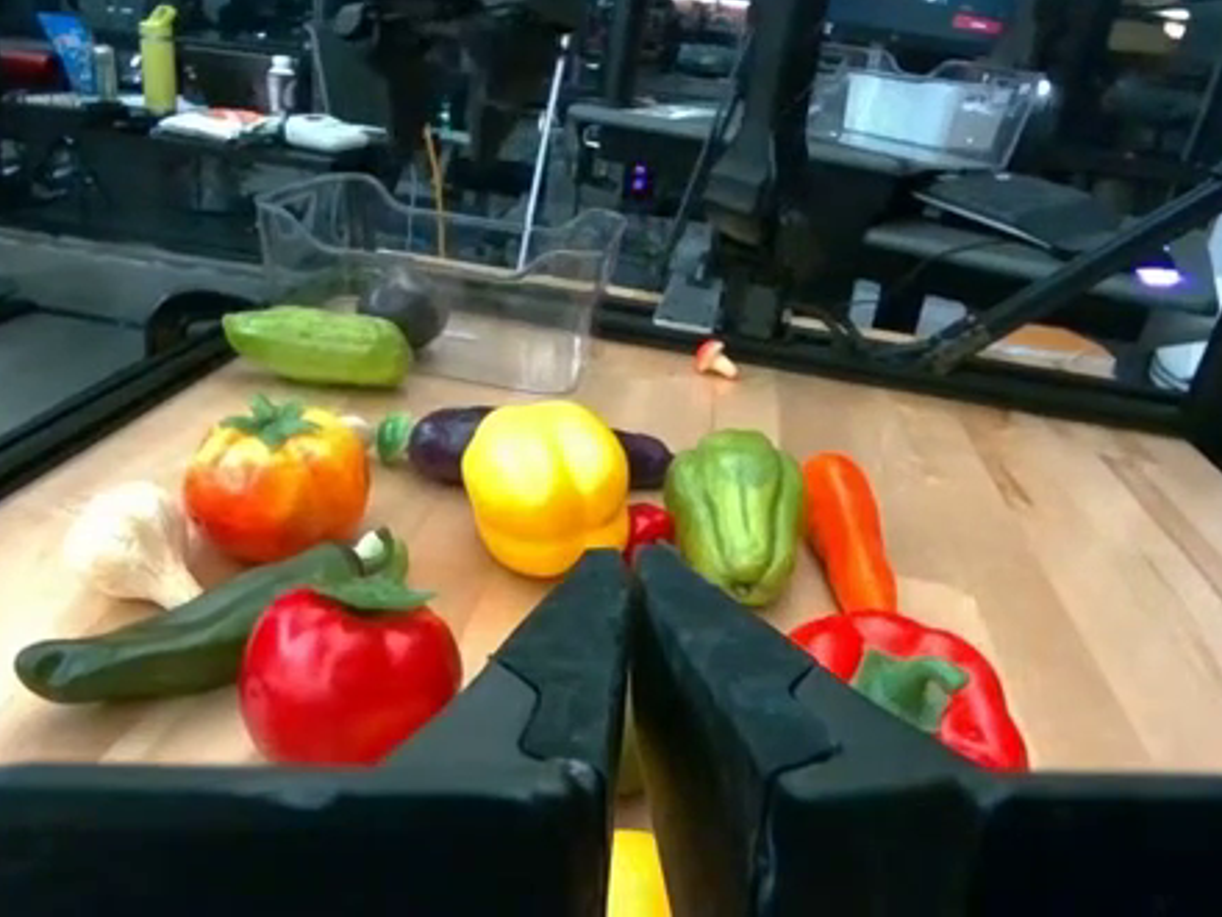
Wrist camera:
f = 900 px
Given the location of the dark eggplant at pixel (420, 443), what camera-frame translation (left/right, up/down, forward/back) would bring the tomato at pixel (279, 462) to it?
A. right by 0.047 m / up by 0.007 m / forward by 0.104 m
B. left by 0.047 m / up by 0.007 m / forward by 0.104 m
A. right by 0.047 m / up by 0.007 m / forward by 0.104 m
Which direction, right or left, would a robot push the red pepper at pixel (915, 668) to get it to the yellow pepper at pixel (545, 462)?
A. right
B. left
B. left
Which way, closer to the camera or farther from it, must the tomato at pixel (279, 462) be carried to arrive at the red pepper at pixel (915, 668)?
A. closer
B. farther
A. closer
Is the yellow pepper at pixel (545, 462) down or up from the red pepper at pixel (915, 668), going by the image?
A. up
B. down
A. up
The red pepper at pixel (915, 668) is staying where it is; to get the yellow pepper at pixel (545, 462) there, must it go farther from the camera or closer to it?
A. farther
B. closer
B. closer
